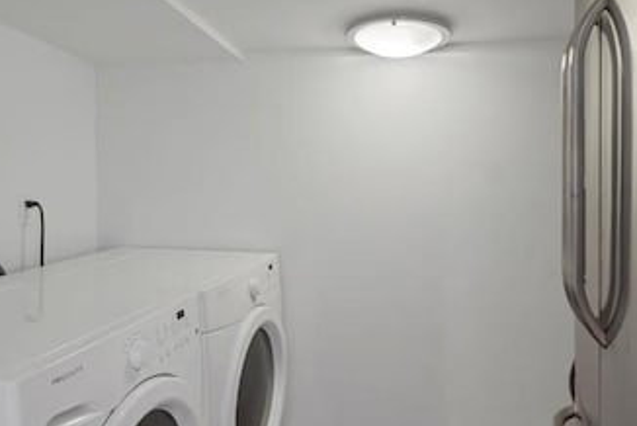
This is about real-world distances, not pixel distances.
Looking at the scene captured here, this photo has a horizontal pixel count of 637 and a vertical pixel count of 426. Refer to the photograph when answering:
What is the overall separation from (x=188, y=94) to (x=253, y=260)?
0.77m

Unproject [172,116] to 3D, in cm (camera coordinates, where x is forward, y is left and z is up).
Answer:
(239, 62, 41)

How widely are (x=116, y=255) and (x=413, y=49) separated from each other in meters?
1.37

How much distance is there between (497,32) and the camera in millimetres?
1979

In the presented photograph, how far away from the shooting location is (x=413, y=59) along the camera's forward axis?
2.17m

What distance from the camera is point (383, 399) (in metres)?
2.38

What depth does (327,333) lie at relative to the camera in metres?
2.39

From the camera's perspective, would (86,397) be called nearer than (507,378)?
Yes

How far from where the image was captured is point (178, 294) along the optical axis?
156cm

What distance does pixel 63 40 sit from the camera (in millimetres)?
2026

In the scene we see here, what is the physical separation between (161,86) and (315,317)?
3.79 feet

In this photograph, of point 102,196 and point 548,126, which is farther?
point 102,196

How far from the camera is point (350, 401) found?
2.40 metres

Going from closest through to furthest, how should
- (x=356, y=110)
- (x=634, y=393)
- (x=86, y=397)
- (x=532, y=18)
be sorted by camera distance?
1. (x=634, y=393)
2. (x=86, y=397)
3. (x=532, y=18)
4. (x=356, y=110)

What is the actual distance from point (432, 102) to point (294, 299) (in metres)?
0.97

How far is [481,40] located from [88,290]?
5.18 feet

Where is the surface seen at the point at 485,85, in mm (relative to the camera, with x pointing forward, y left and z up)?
(2126, -629, 487)

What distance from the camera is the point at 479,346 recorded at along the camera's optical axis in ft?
7.47

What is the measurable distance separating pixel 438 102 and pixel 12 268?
164 centimetres

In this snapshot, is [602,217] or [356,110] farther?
[356,110]

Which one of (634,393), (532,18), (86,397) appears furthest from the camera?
(532,18)

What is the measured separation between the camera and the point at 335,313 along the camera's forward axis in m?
2.37

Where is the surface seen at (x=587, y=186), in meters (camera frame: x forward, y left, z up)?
(1.11, -0.52, 0.05)
